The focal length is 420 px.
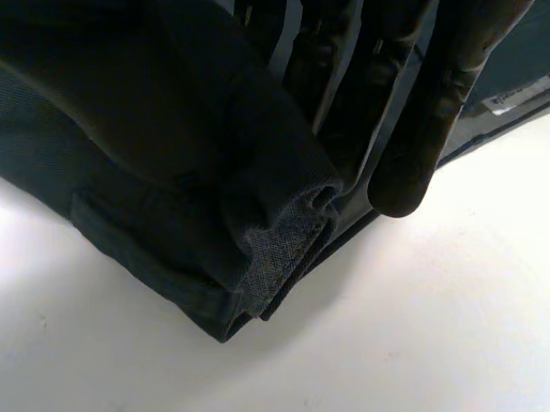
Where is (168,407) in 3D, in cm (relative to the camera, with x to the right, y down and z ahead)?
(-3.0, 5.6, 11.7)

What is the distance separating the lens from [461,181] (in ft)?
0.71

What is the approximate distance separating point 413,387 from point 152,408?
3.43 inches

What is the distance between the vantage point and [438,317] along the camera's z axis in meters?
0.16

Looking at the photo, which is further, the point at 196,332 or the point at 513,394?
the point at 513,394

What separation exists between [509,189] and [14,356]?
9.19 inches

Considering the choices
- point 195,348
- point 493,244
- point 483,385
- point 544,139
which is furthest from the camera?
point 544,139

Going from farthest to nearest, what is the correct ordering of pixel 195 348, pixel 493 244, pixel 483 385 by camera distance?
pixel 493 244, pixel 483 385, pixel 195 348

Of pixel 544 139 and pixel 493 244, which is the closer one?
pixel 493 244

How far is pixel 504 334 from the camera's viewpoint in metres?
0.17

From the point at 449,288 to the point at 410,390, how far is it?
1.93 inches

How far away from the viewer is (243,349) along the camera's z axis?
13.2 cm

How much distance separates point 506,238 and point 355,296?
0.10m

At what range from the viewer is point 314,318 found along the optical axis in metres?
0.15

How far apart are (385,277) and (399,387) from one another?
40 mm

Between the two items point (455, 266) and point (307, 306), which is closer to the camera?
point (307, 306)

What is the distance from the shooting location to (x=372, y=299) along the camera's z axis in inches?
6.21

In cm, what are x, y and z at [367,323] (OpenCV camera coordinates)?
(3.3, 4.2, 15.2)

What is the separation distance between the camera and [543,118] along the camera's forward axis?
0.28 m

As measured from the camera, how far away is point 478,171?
22.6 cm

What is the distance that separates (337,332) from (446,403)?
0.150 feet

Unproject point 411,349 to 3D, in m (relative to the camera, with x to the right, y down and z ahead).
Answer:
(0.049, 0.052, 0.153)

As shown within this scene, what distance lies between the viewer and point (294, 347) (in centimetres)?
13.8
